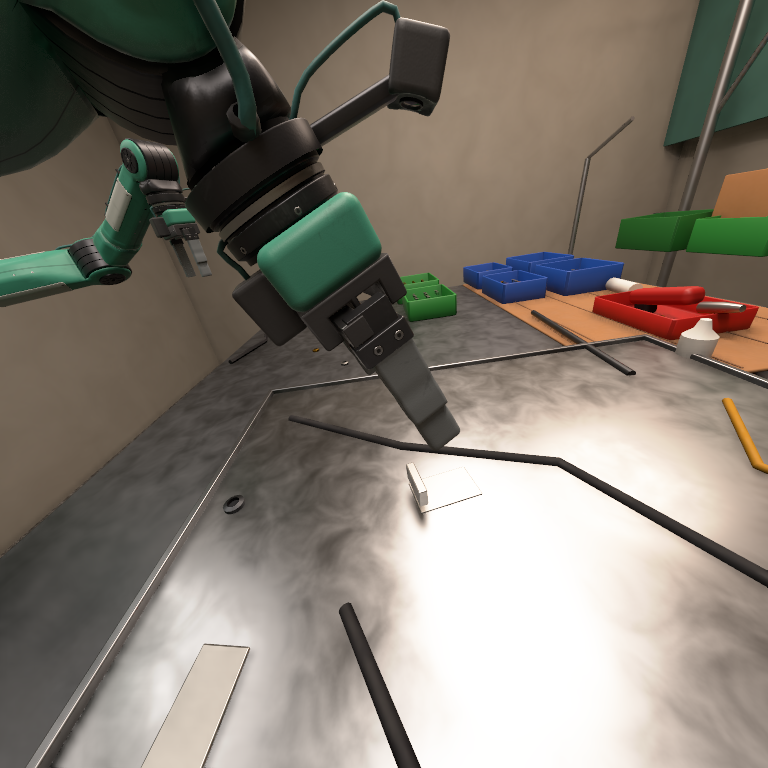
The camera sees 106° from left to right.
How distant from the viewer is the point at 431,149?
241.9 cm

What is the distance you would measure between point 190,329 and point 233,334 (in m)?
0.39

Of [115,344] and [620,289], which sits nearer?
[620,289]

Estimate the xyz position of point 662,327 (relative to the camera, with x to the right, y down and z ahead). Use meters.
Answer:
(0.690, -0.140, 0.708)

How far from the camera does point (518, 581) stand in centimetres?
28.9

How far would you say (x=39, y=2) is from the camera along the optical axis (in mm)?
78

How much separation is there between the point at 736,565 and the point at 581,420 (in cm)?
23.9

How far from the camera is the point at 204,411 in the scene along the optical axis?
29.56 inches

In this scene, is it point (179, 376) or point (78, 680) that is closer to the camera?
point (78, 680)

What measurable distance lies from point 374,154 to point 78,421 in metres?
2.89

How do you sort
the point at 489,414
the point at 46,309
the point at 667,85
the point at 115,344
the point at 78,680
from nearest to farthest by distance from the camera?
the point at 78,680, the point at 489,414, the point at 46,309, the point at 115,344, the point at 667,85

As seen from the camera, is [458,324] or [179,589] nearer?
[179,589]

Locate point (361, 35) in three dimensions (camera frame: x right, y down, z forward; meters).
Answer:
(-0.165, -2.551, 2.093)

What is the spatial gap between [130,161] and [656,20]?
3717mm

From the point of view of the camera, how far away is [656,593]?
0.26 metres

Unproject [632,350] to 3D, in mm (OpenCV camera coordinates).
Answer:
(581, -78, 668)

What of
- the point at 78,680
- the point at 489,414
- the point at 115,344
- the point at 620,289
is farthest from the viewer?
the point at 115,344

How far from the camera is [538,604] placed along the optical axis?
0.885 feet

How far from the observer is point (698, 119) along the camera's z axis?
2.19m

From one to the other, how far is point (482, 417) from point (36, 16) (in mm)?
555

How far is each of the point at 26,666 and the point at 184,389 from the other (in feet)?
9.15

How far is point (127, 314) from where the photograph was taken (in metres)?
2.18

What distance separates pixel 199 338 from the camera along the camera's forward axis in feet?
9.76
